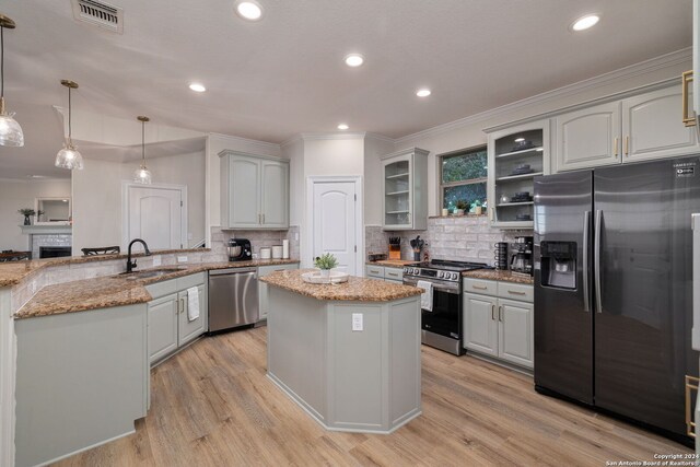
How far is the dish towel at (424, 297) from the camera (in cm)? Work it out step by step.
Edge pixels: (424, 280), (424, 310)
True span ≈ 34.2 cm
Span in pixels = 310 - 280 = 30 px
Focal length ≈ 310 px
Depth = focal length · true span / span in pixels = 310 · 34.2 / 30 = 353.4 cm
